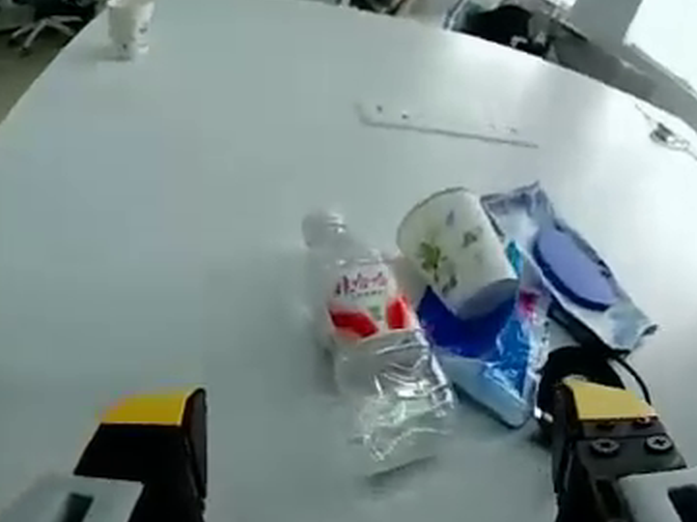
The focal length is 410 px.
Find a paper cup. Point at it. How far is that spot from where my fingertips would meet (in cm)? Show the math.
Where the fingertips would meet: pixel (358, 376), depth ≈ 12.4 cm
Paper cup: pixel (448, 238), depth ≈ 27.7 cm
Forward = object depth - fingertip depth = 27.7 - 12.4 = 15.3 cm
Right of the fingertips ≈ 5.9 cm
Down from the fingertips ≈ -3.6 cm
Total distance = √(forward² + right² + down²) = √(15.3² + 5.9² + (-3.6)²) = 16.8 cm
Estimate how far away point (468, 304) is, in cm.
26.2
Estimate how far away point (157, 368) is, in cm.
20.8
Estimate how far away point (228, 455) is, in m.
0.18
